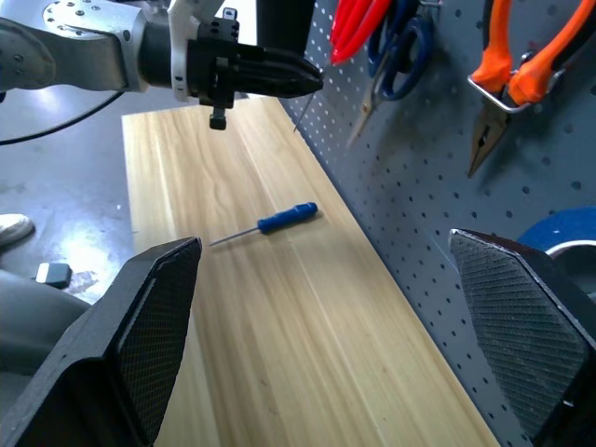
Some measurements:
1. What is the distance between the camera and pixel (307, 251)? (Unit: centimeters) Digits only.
46.9
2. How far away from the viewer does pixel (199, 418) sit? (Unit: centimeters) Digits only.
32.5
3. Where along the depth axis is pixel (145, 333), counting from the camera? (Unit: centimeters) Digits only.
6.8
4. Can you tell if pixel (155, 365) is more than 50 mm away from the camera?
yes
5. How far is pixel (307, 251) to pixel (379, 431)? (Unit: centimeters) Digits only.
21.6
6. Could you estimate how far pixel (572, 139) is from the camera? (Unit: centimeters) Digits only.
22.0
